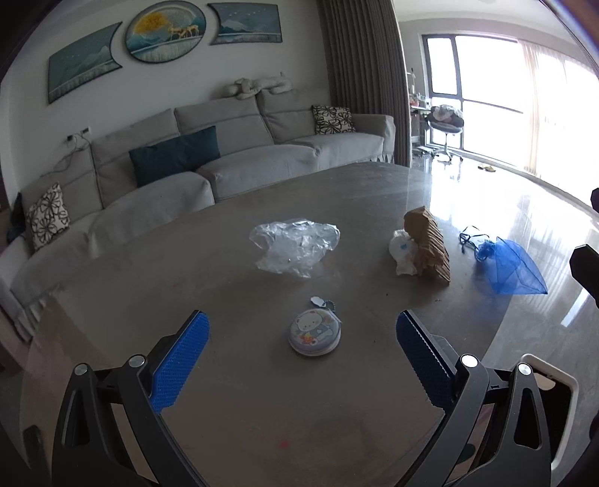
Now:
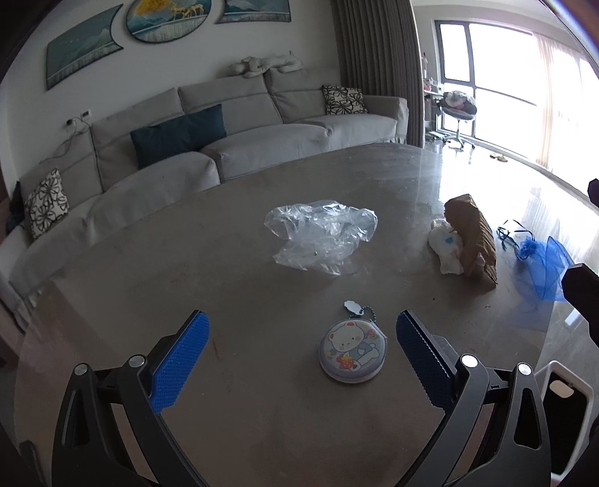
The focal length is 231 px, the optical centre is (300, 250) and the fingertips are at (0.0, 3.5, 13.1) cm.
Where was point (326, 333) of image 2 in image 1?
[293, 319]
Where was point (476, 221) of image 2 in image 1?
[426, 229]
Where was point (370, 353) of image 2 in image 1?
[326, 332]
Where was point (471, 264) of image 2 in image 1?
[421, 265]
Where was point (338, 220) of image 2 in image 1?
[308, 234]
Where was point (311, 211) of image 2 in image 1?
[285, 227]
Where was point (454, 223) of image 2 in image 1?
[411, 232]
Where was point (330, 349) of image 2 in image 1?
[296, 330]
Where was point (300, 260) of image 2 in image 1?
[277, 266]
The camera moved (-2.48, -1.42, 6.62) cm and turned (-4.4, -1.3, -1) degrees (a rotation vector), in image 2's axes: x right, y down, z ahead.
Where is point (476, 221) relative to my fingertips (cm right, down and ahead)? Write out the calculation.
In image 1: (426, 229)
Lens distortion: too large to triangulate
Depth by eye ≈ 20.8 cm
Right of the camera ≈ 20.4 cm
Down from the camera ≈ -3.4 cm
Offset = (right, down, depth) - fingertips = (20.4, -3.4, 20.8) - (0.0, 3.5, 13.1) = (20.4, -6.9, 7.7) cm
Would closing now pinch that exact spot? no
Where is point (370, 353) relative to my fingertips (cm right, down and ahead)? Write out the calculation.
In image 1: (326, 332)
Lens distortion: too large to triangulate
Depth by eye ≈ 16.4 cm
Right of the camera ≈ 5.6 cm
Down from the camera ≈ 8.1 cm
Offset = (right, down, depth) - fingertips = (5.6, 8.1, 16.4) - (0.0, 3.5, 13.1) = (5.6, 4.6, 3.3) cm
Would closing now pinch that exact spot? no
